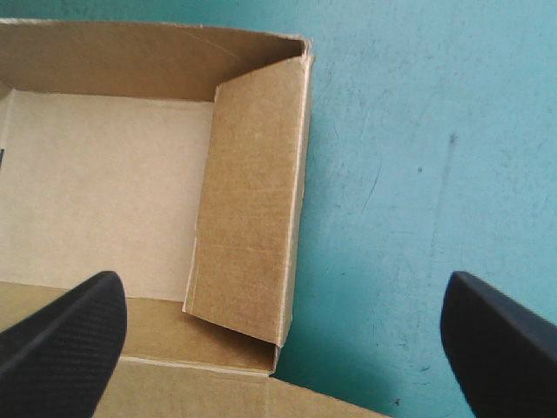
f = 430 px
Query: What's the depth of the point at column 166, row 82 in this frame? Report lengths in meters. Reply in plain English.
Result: The point at column 166, row 82 has a depth from the camera of 0.348 m.
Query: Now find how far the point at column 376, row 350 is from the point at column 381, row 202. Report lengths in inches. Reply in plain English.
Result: The estimated distance from the point at column 376, row 350 to the point at column 381, row 202 is 4.6 in.
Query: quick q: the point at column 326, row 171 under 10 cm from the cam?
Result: no
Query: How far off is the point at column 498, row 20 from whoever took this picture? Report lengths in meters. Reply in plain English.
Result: The range from the camera to the point at column 498, row 20 is 0.379 m.
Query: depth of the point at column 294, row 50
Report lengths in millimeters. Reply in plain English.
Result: The estimated depth of the point at column 294, row 50 from the camera is 271 mm.
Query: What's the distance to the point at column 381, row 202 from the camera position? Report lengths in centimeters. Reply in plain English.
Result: The point at column 381, row 202 appears at a camera distance of 35.6 cm.
